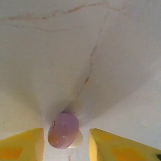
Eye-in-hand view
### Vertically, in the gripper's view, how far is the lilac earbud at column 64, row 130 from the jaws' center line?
0.9 centimetres up

